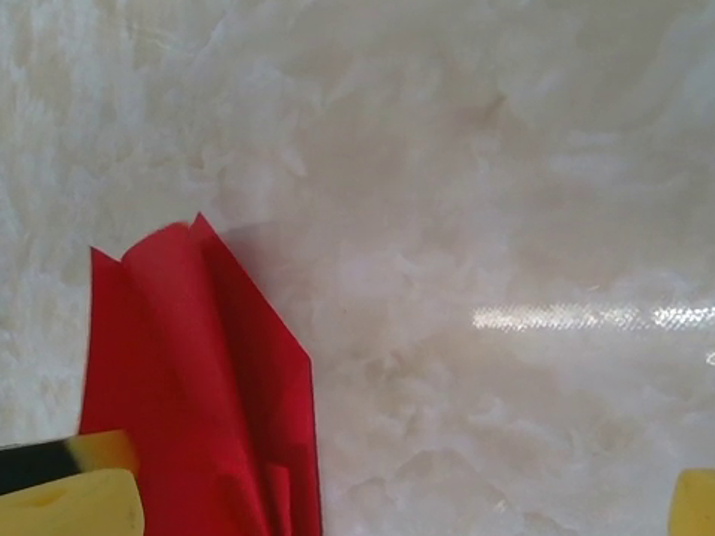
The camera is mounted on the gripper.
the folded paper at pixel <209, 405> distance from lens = 23.0 centimeters.
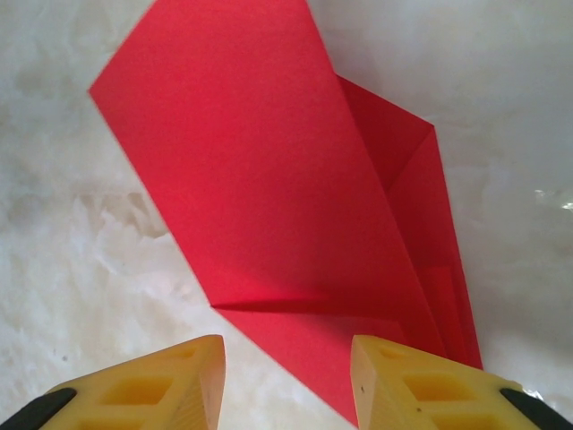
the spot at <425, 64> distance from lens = 10.2 centimeters.
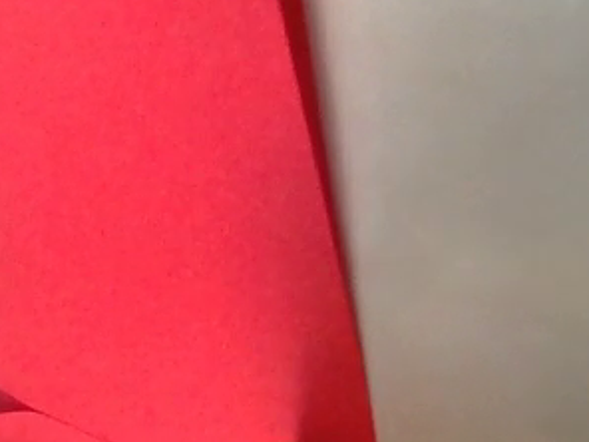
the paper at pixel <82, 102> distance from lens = 9.4 centimeters.
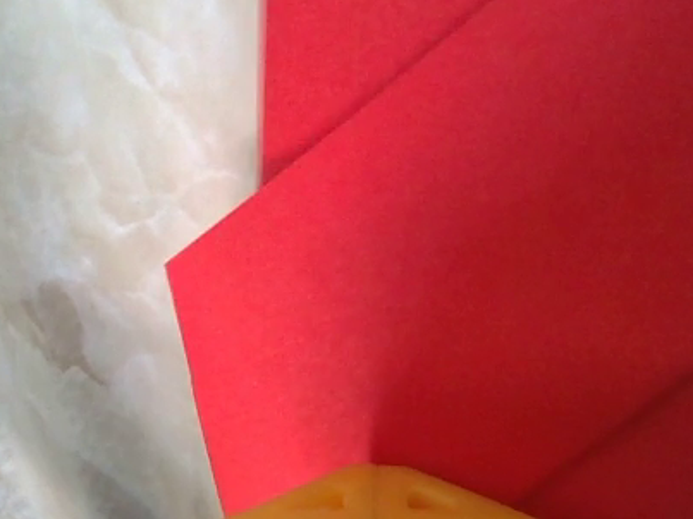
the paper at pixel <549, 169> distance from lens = 6.1 centimeters.
